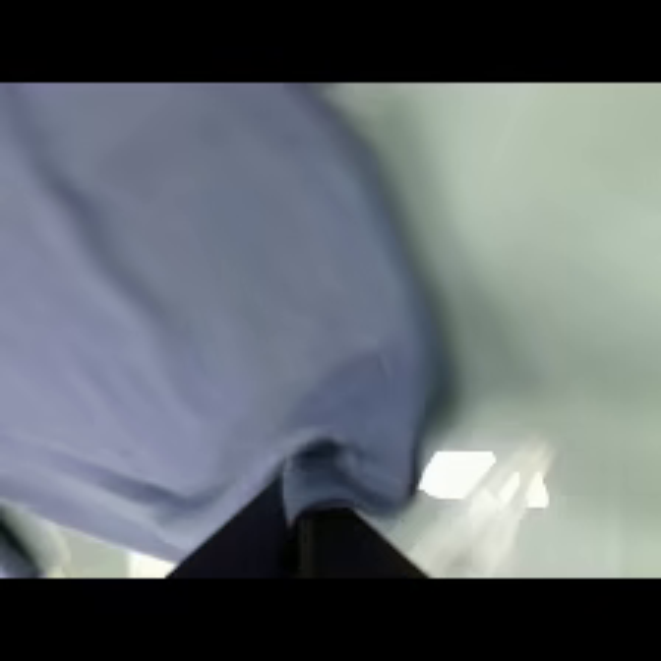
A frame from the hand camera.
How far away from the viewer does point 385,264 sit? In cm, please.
Estimated at 16.0 cm.
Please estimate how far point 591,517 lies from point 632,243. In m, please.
They're about 0.068 m apart.
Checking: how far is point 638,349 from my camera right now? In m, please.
It's about 0.127 m away.
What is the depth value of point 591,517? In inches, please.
Maybe 6.1 in.
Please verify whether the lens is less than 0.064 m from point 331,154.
no
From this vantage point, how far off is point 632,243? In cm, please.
I'd estimate 11.9 cm.
